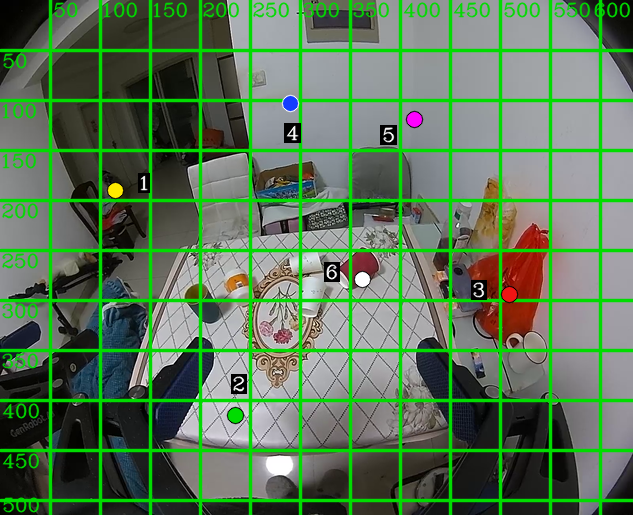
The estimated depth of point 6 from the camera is 0.706 metres.
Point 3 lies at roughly 0.481 metres from the camera.
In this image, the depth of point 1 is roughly 2.727 metres.
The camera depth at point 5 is 1.189 metres.
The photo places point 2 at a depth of 0.484 metres.
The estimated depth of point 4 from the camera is 1.194 metres.
